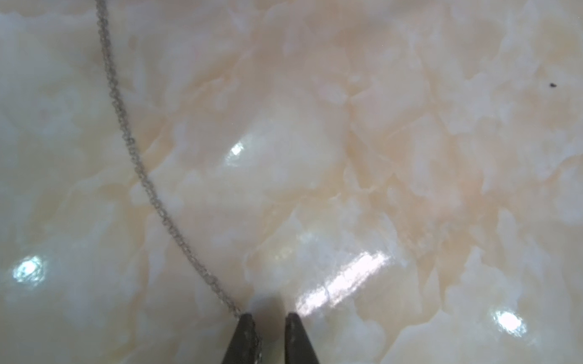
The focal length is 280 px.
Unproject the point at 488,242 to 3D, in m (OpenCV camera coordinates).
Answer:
(0.082, 0.024, 0.126)

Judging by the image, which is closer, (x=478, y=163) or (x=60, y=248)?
(x=60, y=248)

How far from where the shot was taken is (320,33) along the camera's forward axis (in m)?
0.113

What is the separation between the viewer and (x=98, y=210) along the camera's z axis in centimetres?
9.0

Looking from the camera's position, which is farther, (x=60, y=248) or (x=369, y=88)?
(x=369, y=88)

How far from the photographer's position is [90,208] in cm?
8.9

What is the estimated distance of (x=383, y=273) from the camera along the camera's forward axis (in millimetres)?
113

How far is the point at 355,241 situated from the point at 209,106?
7.3 cm

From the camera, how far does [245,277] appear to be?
0.330 feet

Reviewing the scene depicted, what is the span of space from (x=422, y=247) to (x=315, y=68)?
8.0cm

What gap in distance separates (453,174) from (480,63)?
0.050 metres

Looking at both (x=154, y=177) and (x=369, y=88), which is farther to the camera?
(x=369, y=88)

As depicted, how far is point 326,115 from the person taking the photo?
112 mm

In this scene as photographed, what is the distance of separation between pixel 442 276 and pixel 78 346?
0.436ft

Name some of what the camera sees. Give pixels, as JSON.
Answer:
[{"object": "silver necklace", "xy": [126, 131]}]

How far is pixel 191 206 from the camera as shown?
97 mm

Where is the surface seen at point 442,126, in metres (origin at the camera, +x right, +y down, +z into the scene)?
(0.064, -0.022, 0.124)

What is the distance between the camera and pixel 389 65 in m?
0.120
